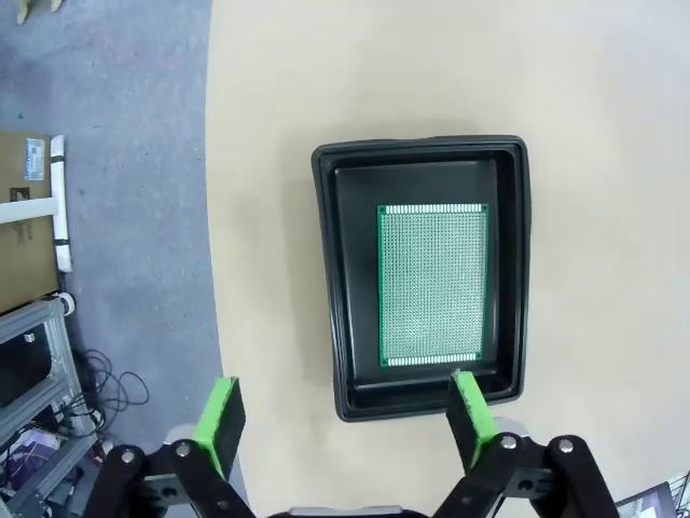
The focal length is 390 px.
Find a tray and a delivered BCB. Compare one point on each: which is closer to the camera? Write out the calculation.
Tray: at (332, 278), depth ≈ 24.1 cm
Delivered BCB: at (433, 284), depth ≈ 27.1 cm
Compare the depths: 24.1 < 27.1
Closer: tray
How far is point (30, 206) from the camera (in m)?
0.958
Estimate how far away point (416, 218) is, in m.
0.261
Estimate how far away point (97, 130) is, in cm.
105.7
